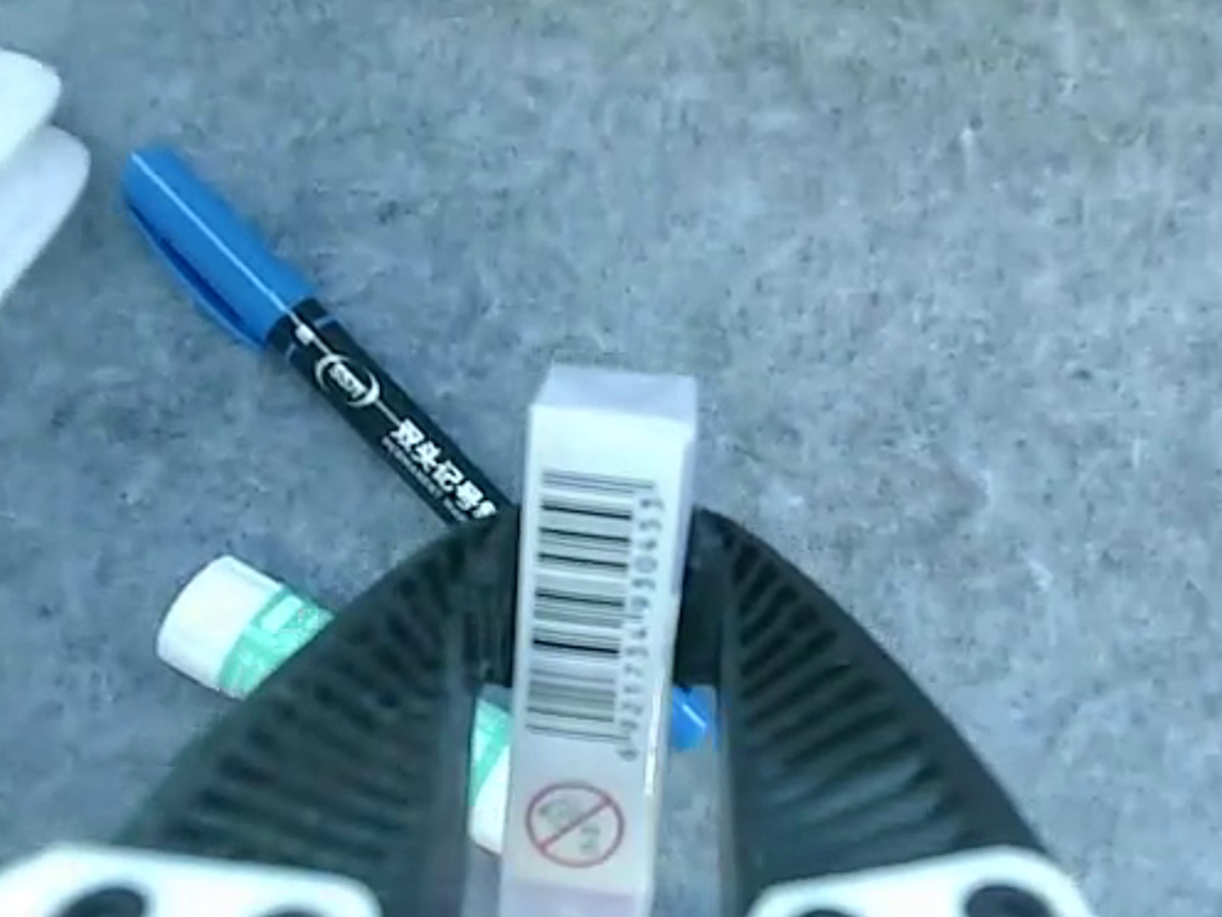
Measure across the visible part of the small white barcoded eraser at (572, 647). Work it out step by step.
Real span: about 1.7 cm
Edge pixels: (515, 644), (673, 653)
Span in pixels = sqrt((673 - 515)^2 + (653 - 644)^2) = 158 px
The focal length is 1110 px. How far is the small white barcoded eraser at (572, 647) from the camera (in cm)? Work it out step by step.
Distance from the camera = focal length * real span / span in pixels = 1110 * 1.7 / 158 = 11.9 cm
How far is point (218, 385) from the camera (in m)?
0.200
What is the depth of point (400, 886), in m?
0.077
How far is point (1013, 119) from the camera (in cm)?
18.5
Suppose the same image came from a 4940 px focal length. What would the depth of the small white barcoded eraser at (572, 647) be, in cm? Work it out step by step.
Distance from the camera = focal length * real span / span in pixels = 4940 * 1.7 / 158 = 53.2 cm
